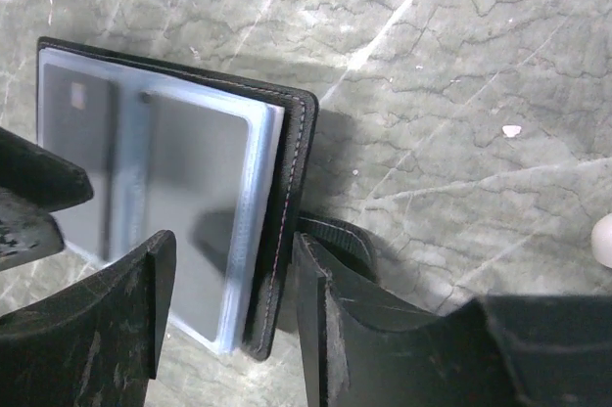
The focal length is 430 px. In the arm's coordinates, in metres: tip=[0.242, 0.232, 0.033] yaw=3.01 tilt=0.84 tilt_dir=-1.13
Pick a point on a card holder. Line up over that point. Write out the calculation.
Card holder: pixel (295, 100)
Going straight down, the gripper lands at: (239, 238)
Offset right in the image ≈ 0.018 m
Offset up in the image ≈ 0.049 m
Image right, in the arm's axes = (cos(yaw), sin(yaw)) = (cos(3.01), sin(3.01)) = (-0.991, 0.131)
Image up, in the arm's axes = (-sin(yaw), cos(yaw)) = (-0.131, -0.991)
Move = offset right × image right + offset up × image up = 0.018 × (-0.991, 0.131) + 0.049 × (-0.131, -0.991) = (-0.024, -0.046) m
Goal = tip + move = (0.242, 0.232) + (-0.024, -0.046) = (0.218, 0.186) m
Distance to move = √((-0.024)² + (-0.046)²) = 0.052 m
Lined up already (within 0.02 m)? 0.052 ≥ 0.02, so no
